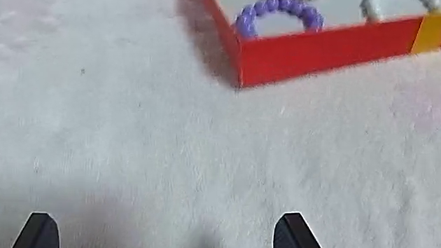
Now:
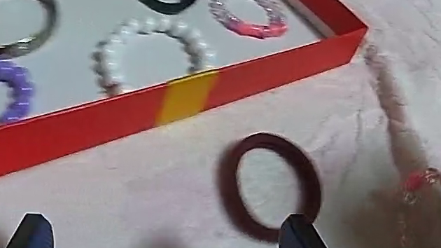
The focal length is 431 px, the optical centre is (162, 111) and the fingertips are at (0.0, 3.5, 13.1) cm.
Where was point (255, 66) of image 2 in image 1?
out of view
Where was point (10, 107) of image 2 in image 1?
[306, 32]
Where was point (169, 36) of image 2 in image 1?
out of view
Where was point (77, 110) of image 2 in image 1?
[359, 29]
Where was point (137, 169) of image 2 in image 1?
[399, 78]
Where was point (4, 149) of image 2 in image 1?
[312, 51]
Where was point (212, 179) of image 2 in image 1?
out of view
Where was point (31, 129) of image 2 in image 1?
[327, 39]
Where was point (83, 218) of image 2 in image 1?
[365, 104]
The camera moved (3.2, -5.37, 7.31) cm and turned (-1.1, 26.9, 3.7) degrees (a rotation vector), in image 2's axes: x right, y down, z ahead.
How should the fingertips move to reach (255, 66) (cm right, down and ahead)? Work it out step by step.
Same point in image 1: out of view, so can't triangulate
Estimated depth ≈ 20.4 cm
Right of the camera = (x - centre x) × depth / focal length = (255 - 162) × 20.4 / 431 = 4.4 cm
Down from the camera = (y - centre y) × depth / focal length = (66 - 111) × 20.4 / 431 = -2.1 cm
From the fingertips = (right, down, depth) - fingertips = (4.4, -2.1, 20.4) - (0.0, 3.5, 13.1) = (4.4, -5.6, 7.3) cm
Between the fingers? no
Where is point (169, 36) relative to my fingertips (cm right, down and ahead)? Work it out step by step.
Same point in image 1: out of view, so can't triangulate
Estimated depth ≈ 24.4 cm
Right of the camera = (x - centre x) × depth / focal length = (169 - 162) × 24.4 / 431 = 0.4 cm
Down from the camera = (y - centre y) × depth / focal length = (36 - 111) × 24.4 / 431 = -4.2 cm
From the fingertips = (right, down, depth) - fingertips = (0.4, -4.2, 24.4) - (0.0, 3.5, 13.1) = (0.4, -7.7, 11.3) cm
Between the fingers? no
